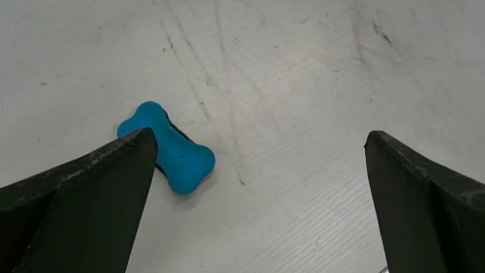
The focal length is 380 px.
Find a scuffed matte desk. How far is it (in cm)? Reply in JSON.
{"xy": [377, 4], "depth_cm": 36.6}
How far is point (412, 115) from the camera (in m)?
0.343
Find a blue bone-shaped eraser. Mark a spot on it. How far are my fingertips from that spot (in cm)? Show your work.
Where the fingertips would meet: pixel (258, 138), depth ≈ 14.9 cm
Blue bone-shaped eraser: pixel (169, 149), depth ≈ 27.9 cm
Forward = object depth − fingertip depth = 27.9 − 14.9 = 13.0 cm
Right of the fingertips ≈ -7.0 cm
Down from the fingertips ≈ 2.3 cm
Distance = √(forward² + right² + down²) = √(13.0² + (-7.0)² + 2.3²) = 14.9 cm
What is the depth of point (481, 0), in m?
0.390
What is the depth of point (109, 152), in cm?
11.5
